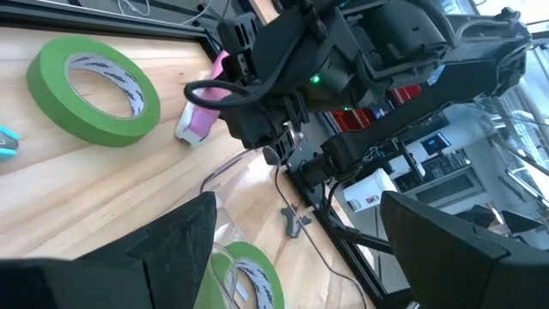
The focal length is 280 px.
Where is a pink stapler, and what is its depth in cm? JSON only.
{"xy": [199, 117], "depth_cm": 36.4}
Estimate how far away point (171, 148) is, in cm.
35.8
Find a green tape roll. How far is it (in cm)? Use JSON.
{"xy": [69, 52], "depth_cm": 27.2}
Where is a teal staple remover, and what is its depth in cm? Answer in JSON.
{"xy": [10, 138], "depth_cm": 20.9}
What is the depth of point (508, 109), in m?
4.002
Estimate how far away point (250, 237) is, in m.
0.406
